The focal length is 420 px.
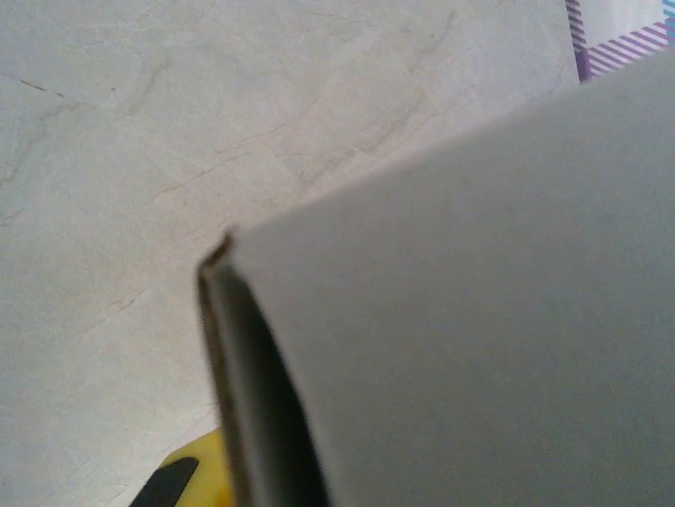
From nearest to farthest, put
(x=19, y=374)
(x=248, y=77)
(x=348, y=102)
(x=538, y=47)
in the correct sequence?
1. (x=19, y=374)
2. (x=248, y=77)
3. (x=348, y=102)
4. (x=538, y=47)

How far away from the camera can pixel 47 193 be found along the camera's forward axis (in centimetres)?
19.9

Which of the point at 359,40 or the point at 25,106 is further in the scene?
the point at 359,40

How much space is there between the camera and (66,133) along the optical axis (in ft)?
0.669

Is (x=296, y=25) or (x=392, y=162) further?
(x=392, y=162)

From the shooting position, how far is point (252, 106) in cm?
26.3

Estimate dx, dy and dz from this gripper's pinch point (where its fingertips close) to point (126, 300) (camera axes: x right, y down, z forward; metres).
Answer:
(-0.110, -0.011, 0.127)

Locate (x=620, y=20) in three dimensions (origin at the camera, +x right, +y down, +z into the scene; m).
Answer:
(0.386, -0.312, 0.548)

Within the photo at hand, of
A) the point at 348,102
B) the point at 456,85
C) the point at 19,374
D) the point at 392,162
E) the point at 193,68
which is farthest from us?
the point at 456,85

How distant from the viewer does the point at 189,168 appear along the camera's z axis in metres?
0.239

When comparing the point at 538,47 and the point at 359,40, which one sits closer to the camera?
the point at 359,40

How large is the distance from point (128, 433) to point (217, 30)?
23.7 cm

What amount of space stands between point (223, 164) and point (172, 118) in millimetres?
37

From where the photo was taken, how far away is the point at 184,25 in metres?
0.238

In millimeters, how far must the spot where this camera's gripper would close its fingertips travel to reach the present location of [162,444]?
181

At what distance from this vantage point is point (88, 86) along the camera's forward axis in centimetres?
20.9

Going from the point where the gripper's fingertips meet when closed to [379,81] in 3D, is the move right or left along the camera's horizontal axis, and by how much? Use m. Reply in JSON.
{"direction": "right", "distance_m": 0.037}

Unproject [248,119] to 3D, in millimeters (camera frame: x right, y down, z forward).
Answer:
(-53, -85, 261)

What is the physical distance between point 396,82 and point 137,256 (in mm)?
242

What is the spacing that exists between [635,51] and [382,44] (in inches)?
17.26

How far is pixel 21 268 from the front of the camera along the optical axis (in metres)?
0.193

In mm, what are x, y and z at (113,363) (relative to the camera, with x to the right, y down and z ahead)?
(-114, 57, 216)

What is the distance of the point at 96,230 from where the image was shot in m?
0.212

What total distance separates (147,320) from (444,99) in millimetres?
308

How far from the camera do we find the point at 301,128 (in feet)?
0.933

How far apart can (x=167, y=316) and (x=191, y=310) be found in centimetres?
1.4

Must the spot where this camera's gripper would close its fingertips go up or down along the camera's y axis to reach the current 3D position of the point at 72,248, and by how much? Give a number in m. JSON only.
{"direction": "up", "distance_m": 0.038}
